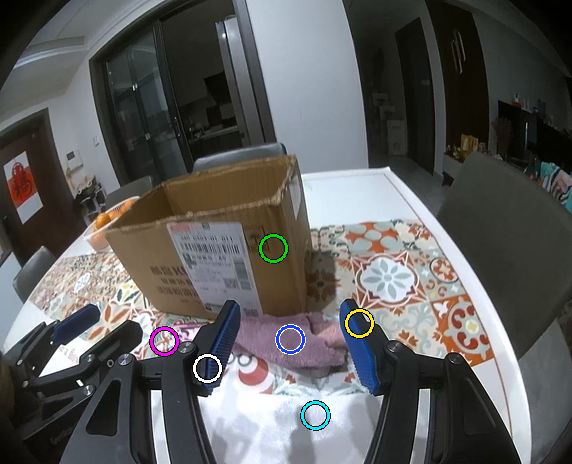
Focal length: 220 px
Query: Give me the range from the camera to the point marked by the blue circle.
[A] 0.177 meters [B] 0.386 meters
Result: A
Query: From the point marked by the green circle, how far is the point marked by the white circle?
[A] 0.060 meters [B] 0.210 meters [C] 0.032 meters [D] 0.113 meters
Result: D
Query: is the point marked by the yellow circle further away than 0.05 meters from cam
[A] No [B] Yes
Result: B
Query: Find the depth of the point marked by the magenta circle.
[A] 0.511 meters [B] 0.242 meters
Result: B
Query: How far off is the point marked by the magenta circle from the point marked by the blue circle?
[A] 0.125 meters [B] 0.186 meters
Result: B
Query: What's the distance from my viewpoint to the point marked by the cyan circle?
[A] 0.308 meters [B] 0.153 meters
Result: B
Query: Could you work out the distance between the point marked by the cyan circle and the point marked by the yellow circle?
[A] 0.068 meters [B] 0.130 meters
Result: B
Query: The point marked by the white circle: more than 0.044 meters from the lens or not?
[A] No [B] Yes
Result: B
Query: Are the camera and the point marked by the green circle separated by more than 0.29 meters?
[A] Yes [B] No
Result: B
